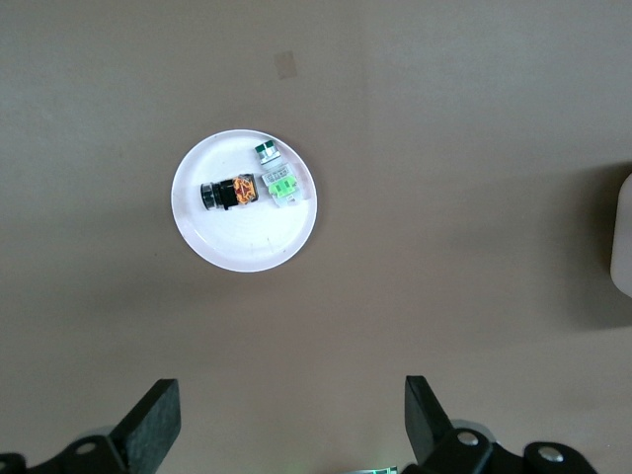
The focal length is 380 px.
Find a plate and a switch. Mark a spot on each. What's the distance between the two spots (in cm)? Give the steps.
Plate: pixel (237, 241), depth ≈ 51.6 cm
Switch: pixel (230, 193), depth ≈ 47.3 cm
Gap in the image plane ≈ 6.0 cm
Depth gap = 51.6 - 47.3 = 4.3 cm
Distance = sqrt(gap in the image plane^2 + depth gap^2) = sqrt(6.0^2 + 4.3^2) = 7.4 cm
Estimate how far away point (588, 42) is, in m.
0.472
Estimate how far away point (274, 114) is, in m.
0.477
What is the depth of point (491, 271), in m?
0.549
